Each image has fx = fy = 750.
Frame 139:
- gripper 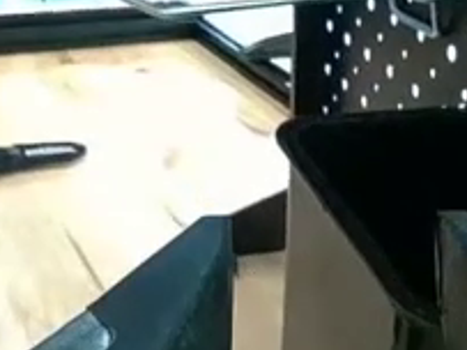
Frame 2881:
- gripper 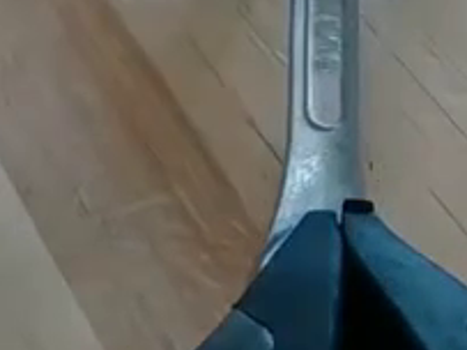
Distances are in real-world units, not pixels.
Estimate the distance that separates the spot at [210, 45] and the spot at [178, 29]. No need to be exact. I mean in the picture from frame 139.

Roughly 2 inches

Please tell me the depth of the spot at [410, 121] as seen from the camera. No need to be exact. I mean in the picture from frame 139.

Roughly 9 inches

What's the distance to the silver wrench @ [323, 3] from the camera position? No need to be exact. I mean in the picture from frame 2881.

Roughly 5 inches

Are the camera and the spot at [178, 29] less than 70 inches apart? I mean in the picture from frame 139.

Yes

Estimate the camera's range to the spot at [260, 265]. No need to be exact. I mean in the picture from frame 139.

Roughly 17 inches

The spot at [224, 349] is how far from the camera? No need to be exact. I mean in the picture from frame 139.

Roughly 4 inches

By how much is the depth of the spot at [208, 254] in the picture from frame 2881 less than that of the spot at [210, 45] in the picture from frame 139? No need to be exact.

27 inches

